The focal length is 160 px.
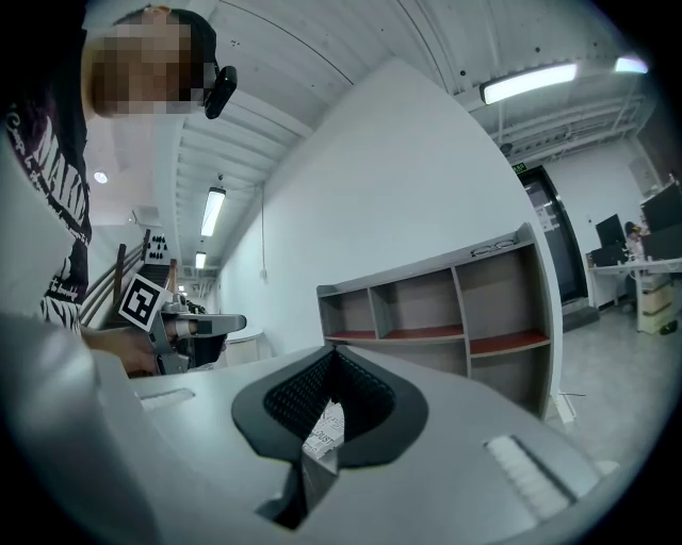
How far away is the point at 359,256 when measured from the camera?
2.632ft

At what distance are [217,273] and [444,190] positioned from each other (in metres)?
5.529

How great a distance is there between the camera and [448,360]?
495 mm

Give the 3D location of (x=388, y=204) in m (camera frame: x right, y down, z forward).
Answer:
(0.226, -0.295, 0.700)

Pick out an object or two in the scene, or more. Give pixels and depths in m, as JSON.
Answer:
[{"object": "shelf", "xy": [448, 309], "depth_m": 0.520}]

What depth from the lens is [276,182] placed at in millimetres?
1584

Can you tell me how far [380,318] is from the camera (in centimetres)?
61.8

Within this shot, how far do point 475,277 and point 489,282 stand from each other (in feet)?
0.169

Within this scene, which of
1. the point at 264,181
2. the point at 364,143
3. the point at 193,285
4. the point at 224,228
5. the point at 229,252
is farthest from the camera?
the point at 193,285

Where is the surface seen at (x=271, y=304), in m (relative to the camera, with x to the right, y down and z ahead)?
(-0.668, 0.358, 1.485)

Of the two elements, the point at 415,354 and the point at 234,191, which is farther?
the point at 234,191

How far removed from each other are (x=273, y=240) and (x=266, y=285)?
472 millimetres

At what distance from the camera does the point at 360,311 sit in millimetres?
784

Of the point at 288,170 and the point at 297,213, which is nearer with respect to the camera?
the point at 297,213

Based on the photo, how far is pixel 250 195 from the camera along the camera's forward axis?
6.917 feet

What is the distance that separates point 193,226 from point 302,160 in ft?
8.551

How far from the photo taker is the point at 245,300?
6.863ft

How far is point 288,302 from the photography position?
4.129ft
